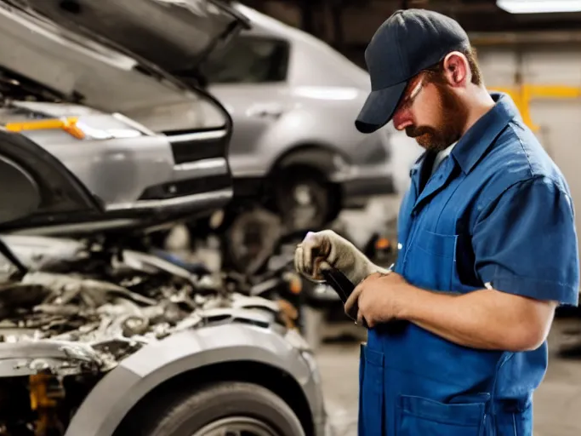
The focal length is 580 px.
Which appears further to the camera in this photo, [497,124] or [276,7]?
[276,7]

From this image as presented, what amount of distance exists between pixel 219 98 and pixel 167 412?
4.00 ft

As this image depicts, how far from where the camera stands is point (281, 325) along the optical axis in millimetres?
2162

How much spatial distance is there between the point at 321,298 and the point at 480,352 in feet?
6.71

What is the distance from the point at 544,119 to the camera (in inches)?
116

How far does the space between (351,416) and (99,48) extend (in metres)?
1.94

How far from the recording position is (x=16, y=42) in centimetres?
196

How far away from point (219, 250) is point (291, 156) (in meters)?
0.54

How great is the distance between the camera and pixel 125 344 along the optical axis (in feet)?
6.11

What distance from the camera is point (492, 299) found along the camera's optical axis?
106 cm

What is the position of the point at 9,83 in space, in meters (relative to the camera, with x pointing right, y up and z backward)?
(-0.95, 0.46, -1.96)

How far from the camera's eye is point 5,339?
5.83 feet

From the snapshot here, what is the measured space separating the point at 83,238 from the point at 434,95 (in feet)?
5.00

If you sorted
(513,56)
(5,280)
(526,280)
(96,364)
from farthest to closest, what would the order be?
(513,56), (5,280), (96,364), (526,280)

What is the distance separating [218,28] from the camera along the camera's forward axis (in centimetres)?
229

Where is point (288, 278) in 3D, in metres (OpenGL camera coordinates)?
(-0.01, -0.27, -2.58)

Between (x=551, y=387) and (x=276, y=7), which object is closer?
(x=276, y=7)

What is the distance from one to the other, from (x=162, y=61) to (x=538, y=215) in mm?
1621

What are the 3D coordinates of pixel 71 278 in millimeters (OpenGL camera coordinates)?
(-861, -235, -2266)

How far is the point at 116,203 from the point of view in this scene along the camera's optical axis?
6.92 ft

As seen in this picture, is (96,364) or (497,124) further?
(96,364)

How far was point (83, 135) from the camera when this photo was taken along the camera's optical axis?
2.01 metres

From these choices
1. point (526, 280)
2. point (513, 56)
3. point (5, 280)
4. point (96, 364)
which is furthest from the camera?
point (513, 56)
